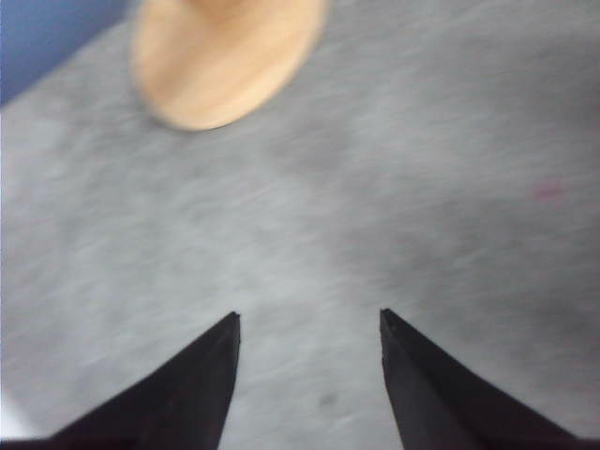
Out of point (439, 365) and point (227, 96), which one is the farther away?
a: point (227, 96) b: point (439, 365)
a
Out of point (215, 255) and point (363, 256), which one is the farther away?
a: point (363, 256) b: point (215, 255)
b
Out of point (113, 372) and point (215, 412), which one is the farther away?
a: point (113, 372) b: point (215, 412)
a
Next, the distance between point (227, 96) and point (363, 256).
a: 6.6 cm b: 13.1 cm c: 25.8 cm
b
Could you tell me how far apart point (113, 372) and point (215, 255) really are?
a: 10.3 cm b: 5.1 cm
a
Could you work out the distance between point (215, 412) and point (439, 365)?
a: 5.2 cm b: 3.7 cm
a
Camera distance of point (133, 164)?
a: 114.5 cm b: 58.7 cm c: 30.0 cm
c
